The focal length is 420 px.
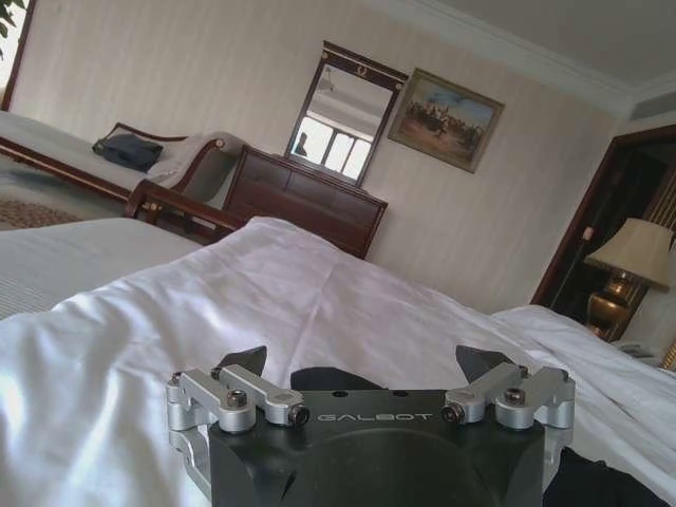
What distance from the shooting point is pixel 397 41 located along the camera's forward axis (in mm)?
3386

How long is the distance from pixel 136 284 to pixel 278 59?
329.5 centimetres

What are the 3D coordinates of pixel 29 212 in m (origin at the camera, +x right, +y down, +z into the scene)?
(-1.871, -0.279, 2.481)

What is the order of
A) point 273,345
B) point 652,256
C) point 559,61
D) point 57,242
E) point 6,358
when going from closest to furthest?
point 6,358
point 273,345
point 57,242
point 652,256
point 559,61

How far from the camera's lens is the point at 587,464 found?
56.6 cm

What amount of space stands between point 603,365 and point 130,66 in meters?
3.878

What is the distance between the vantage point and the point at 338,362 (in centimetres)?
59.5

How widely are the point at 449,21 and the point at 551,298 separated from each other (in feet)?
8.069

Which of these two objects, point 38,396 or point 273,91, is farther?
point 273,91

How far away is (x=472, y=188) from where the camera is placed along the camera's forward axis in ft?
11.686

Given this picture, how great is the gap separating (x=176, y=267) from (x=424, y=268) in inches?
123.05

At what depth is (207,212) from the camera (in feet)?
5.515

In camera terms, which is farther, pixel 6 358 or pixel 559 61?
pixel 559 61

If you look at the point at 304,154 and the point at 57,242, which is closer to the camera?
the point at 57,242

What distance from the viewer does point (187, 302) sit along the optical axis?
0.601 m

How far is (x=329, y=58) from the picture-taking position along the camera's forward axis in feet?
10.971

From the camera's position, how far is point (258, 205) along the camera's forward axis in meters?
3.140

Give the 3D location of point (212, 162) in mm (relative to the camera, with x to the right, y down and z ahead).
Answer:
(-915, -698, 2987)

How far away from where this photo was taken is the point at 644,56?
292.0 cm

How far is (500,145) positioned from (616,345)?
1970mm

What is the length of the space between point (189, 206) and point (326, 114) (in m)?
2.074

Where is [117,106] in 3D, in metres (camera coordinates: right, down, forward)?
(-1.881, -1.295, 3.493)

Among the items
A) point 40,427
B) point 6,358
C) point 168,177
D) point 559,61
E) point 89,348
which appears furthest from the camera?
point 559,61
